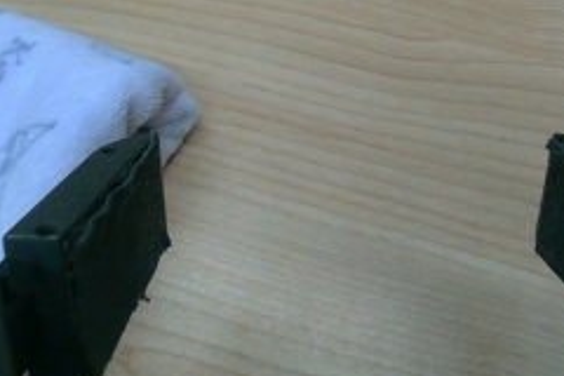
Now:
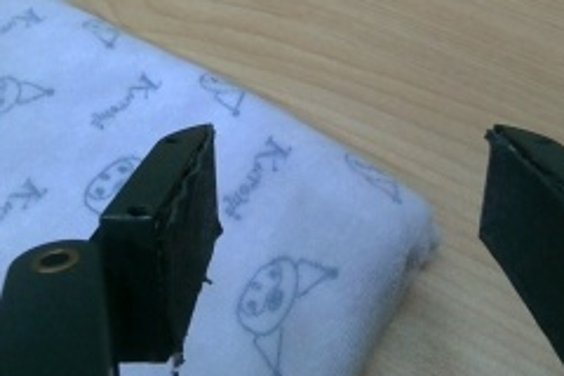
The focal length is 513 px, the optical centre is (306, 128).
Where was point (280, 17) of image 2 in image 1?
out of view
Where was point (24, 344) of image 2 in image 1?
on the gripper
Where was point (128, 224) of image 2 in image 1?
on the gripper
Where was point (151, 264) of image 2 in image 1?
on the gripper
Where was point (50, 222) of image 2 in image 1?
out of view
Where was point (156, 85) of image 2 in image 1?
out of view
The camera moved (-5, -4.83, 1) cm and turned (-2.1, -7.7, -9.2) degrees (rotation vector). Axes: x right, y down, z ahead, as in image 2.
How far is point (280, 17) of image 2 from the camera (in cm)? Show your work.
Same point in image 1: out of view, so can't triangulate
Depth ≈ 22.0 cm
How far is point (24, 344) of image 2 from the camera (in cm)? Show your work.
Same point in image 1: it moves with the camera, so can't triangulate
Depth ≈ 5.2 cm
